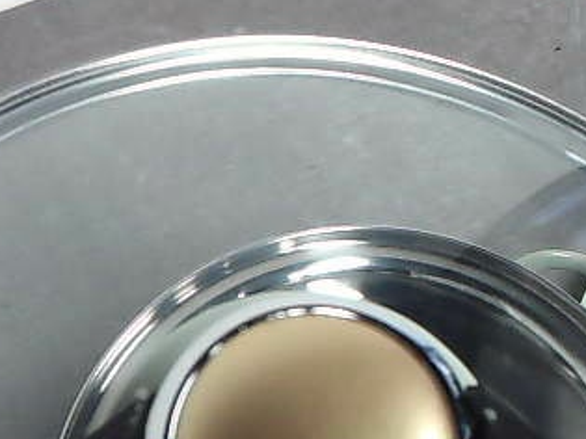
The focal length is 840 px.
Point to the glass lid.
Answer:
(39,266)

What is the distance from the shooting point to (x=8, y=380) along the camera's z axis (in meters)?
0.501

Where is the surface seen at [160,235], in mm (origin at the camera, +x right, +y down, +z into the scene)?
(-85, 10, 547)

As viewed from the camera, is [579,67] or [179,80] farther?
[579,67]

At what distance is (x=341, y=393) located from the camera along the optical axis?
0.363 ft

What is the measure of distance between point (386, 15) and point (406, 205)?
0.765 feet

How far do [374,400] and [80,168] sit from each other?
46.7 centimetres

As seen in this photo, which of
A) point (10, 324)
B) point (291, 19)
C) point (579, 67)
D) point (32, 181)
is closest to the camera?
point (10, 324)

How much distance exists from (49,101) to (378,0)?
587 mm

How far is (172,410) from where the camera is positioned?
0.110 meters

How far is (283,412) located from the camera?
4.31 inches

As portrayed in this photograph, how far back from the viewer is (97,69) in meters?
0.191

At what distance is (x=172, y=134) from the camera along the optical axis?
21.22 inches

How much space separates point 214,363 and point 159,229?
0.442 m

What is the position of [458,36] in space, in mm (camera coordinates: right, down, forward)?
(137, -152, 704)

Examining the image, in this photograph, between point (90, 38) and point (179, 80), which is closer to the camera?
point (179, 80)

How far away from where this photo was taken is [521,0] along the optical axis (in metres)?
0.730

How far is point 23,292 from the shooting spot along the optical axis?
535mm
